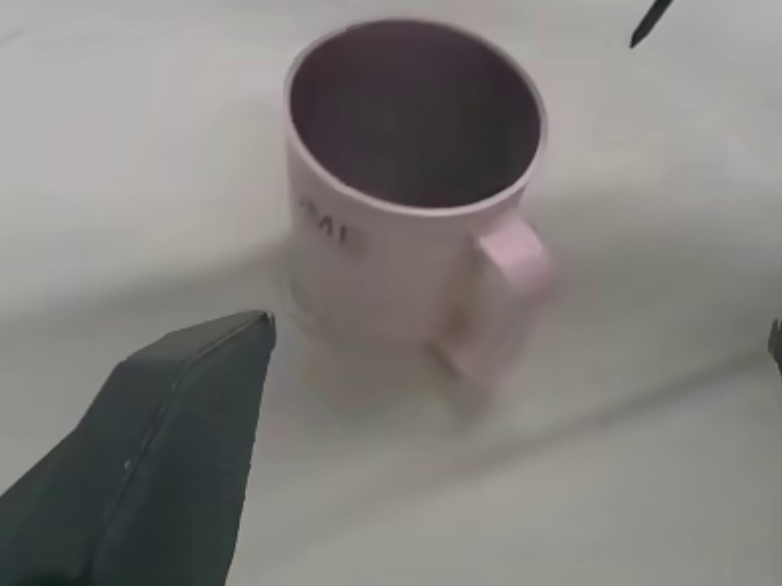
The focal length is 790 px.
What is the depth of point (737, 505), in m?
0.288
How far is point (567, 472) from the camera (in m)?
0.284
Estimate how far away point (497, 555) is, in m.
0.267
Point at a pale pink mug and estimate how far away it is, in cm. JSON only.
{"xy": [454, 280], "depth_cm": 25.4}
